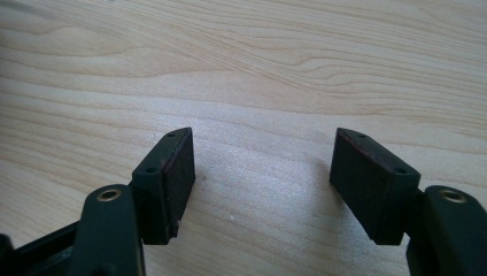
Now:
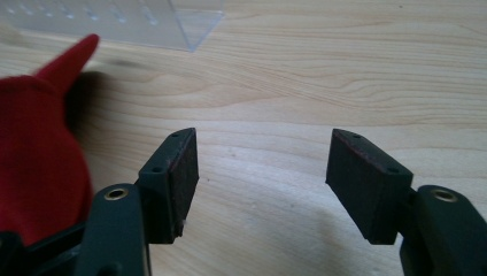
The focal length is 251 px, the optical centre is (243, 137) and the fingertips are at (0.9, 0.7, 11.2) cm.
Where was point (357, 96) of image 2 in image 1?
[314, 76]
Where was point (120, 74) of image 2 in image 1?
[2, 19]
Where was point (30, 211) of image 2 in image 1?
out of view
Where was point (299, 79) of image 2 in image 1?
[248, 50]
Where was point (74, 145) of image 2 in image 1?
out of view
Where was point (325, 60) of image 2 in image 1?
[280, 30]
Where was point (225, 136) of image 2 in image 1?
[149, 117]
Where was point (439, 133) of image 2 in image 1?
[399, 127]
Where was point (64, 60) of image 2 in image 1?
out of view
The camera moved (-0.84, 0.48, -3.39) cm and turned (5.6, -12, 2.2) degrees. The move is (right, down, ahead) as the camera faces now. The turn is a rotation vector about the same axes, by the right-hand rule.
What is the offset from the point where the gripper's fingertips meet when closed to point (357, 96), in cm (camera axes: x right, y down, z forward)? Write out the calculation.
Match in image 1: (314, 76)
Lens distortion: small
With the camera's turn undone = (314, 76) rotated by (-5.6, 12, -2.2) degrees = (371, 94)
Shift in x = 371 − 357 = 14 px
Pixels from centre = 371 − 243 = 128 px
Depth = (focal length × move right − pixels from centre × move ahead) / shift = (251 × (-0.84) − 128 × (-3.39)) / 14 = (-210.84 − (-433.92)) / 14 = 223.08 / 14 = 15.9 cm
Right of the camera = (x − centre x) × depth / focal length = (357 − 243) × 15.9 / 251 = 7.2 cm
Down from the camera = (y − centre y) × depth / focal length = (96 − 137) × 15.9 / 251 = -2.6 cm
From the fingertips = (right, down, depth) − fingertips = (7.2, -2.6, 15.9) − (0.9, 0.7, 11.2) = (6.3, -3.3, 4.7) cm
Would the fingertips close on that exact spot? no
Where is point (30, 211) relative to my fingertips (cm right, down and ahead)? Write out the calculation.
Match in image 1: out of view, so can't triangulate
Depth by eye ≈ 10.6 cm
Right of the camera = (x − centre x) × depth / focal length = (30 − 243) × 10.6 / 251 = -9.0 cm
Down from the camera = (y − centre y) × depth / focal length = (211 − 137) × 10.6 / 251 = 3.1 cm
From the fingertips = (right, down, depth) − fingertips = (-9.0, 3.1, 10.6) − (0.9, 0.7, 11.2) = (-9.9, 2.4, -0.6) cm
Would the fingertips close on that exact spot? no
